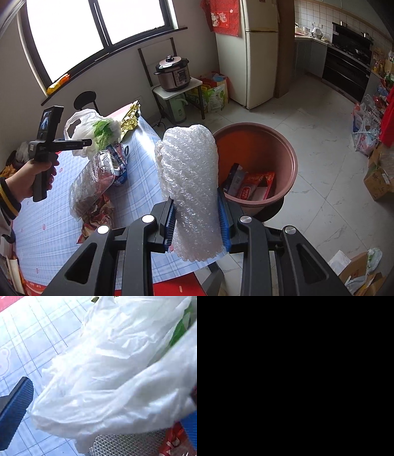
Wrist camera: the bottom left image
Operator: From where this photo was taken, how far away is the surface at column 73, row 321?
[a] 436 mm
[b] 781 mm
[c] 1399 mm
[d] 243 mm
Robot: d
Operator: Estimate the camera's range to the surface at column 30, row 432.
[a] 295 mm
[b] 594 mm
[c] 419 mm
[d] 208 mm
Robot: d
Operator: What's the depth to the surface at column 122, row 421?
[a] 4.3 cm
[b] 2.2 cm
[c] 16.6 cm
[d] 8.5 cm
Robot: d
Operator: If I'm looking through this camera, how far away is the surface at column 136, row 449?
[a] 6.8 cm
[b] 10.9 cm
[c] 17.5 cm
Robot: c
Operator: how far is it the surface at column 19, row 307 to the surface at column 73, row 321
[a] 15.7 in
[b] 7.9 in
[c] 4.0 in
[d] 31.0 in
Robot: c
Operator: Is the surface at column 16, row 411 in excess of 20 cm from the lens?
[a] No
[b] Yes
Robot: a
